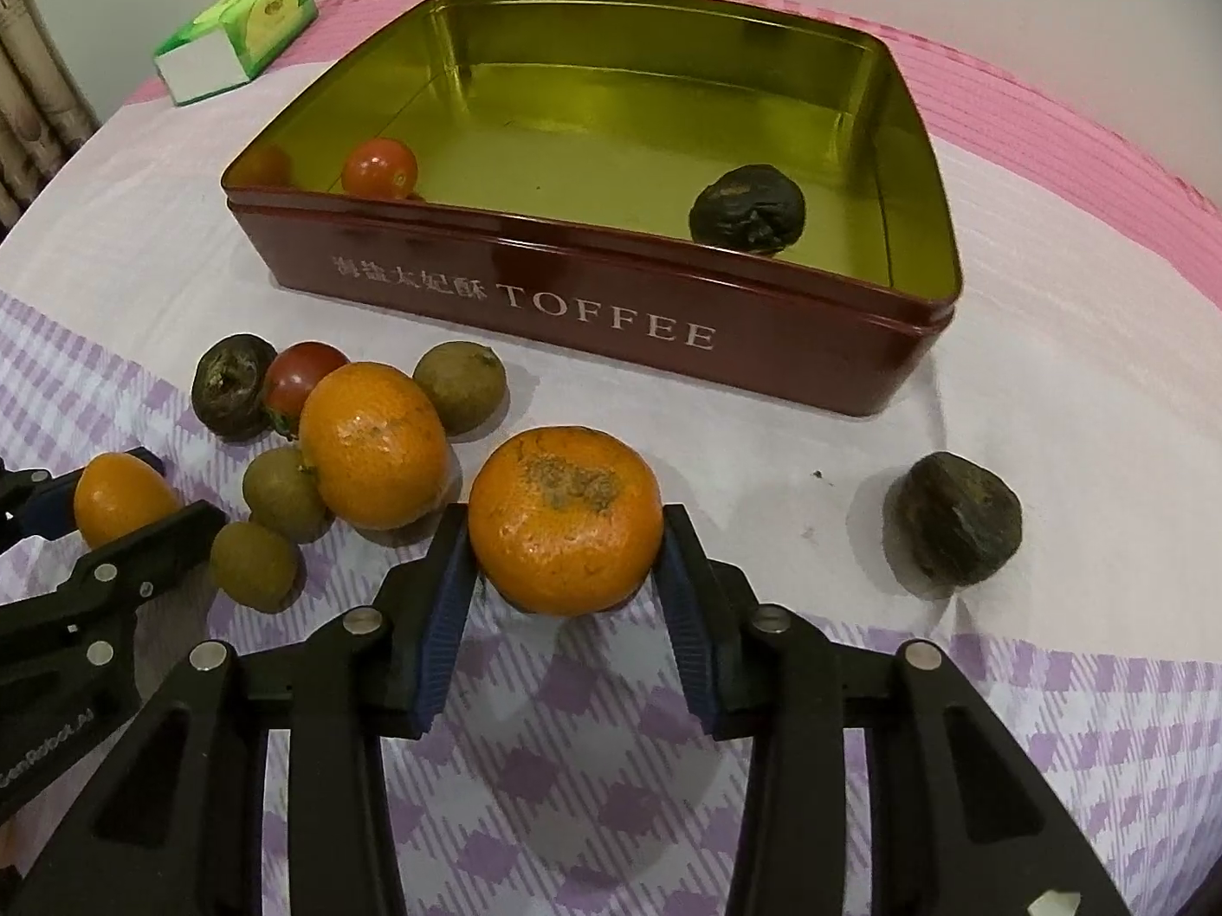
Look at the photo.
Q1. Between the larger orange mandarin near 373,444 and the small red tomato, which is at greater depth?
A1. I'd go with the small red tomato.

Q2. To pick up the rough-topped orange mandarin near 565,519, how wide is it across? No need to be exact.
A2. 40 mm

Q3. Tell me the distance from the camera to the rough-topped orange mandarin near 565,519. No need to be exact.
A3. Close to 98 mm.

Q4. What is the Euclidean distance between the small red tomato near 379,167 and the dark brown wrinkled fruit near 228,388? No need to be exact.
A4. Best guess: 99 mm.

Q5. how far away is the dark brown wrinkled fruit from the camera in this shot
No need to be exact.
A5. Roughly 143 mm from the viewpoint.

